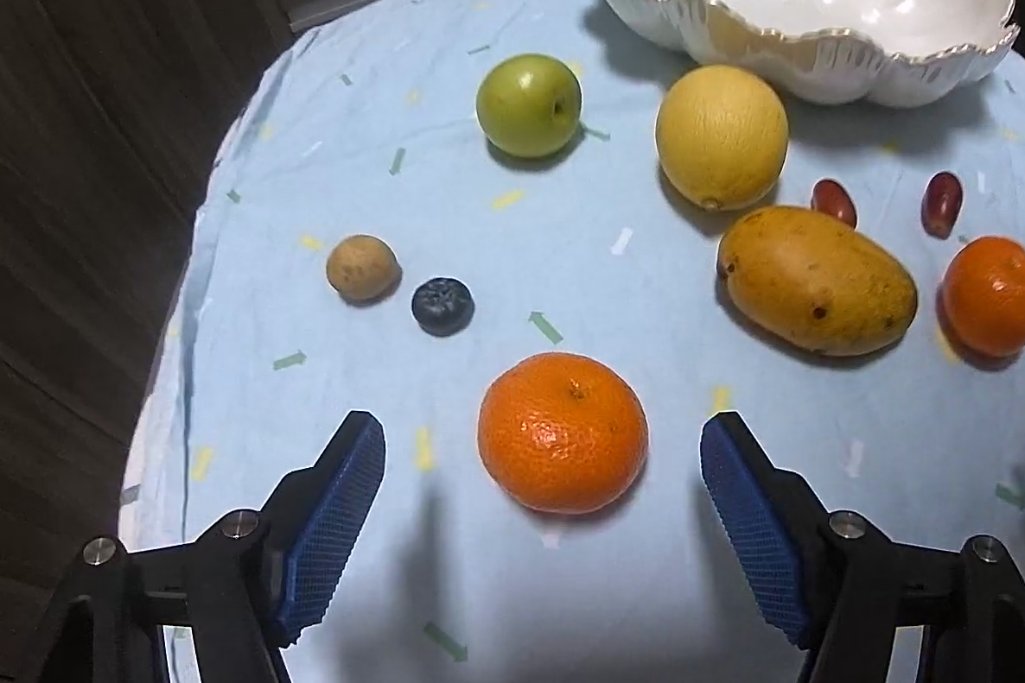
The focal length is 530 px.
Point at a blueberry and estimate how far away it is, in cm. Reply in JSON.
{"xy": [443, 306], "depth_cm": 18.9}
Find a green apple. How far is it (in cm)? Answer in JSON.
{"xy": [530, 97], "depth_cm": 21.7}
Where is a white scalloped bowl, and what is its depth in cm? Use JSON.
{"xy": [842, 7], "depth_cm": 30.0}
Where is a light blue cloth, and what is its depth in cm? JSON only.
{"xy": [626, 677], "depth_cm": 11.6}
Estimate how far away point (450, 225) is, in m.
0.226
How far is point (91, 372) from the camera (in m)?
0.565
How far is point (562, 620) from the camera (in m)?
0.130
